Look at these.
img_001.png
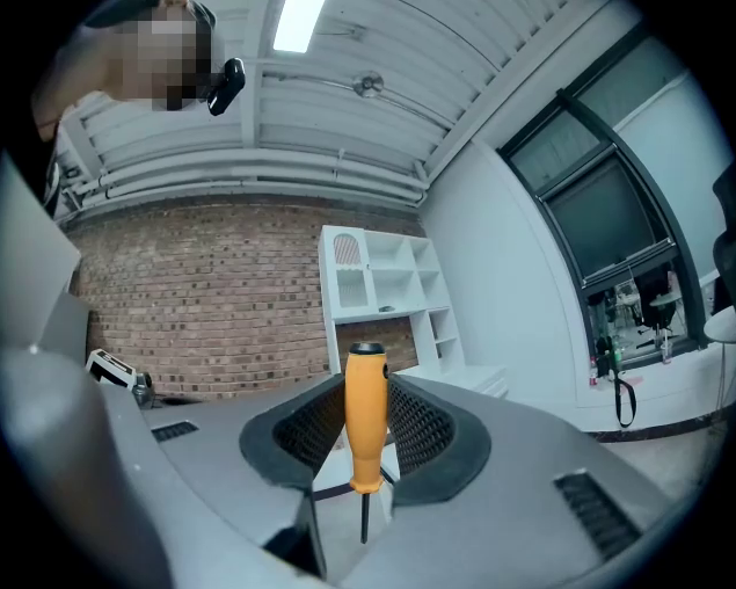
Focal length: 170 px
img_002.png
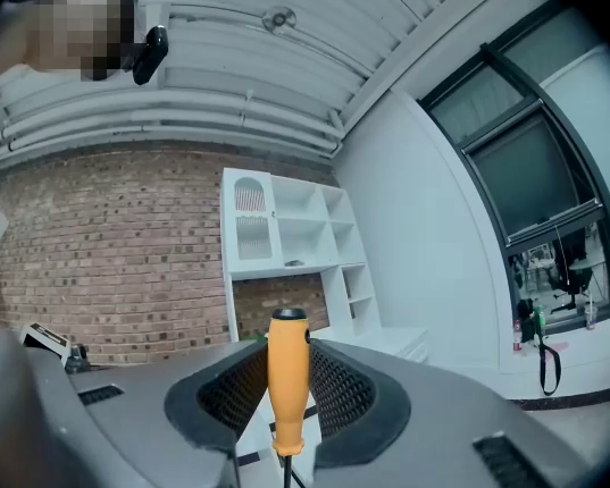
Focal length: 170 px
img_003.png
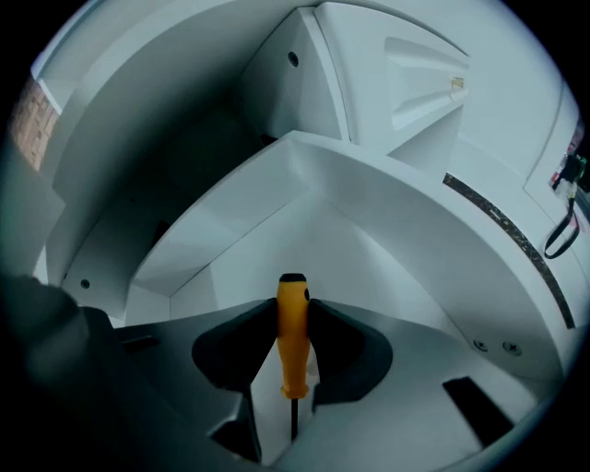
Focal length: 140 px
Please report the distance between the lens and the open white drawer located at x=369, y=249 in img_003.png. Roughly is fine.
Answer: 13 cm
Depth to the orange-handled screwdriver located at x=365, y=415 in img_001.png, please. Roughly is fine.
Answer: 10 cm
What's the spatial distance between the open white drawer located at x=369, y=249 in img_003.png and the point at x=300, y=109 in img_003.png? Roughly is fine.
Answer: 17 cm
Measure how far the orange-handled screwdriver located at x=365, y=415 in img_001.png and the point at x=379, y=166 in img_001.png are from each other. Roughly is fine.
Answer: 219 cm
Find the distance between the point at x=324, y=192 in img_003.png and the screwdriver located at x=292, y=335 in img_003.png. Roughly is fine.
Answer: 15 cm
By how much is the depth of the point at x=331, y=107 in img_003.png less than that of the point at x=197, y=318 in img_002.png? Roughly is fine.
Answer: 75 cm
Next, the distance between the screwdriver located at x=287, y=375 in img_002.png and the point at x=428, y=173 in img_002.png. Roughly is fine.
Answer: 152 cm
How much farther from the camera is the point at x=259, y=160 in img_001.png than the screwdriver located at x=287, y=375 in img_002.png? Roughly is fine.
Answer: 99 cm
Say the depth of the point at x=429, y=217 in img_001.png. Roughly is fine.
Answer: 189 cm
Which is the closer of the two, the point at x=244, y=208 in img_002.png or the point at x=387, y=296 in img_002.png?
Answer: The point at x=244, y=208 in img_002.png
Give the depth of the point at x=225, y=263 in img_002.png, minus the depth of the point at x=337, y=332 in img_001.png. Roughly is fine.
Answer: -45 cm
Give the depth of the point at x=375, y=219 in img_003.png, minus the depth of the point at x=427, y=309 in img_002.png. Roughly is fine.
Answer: -98 cm
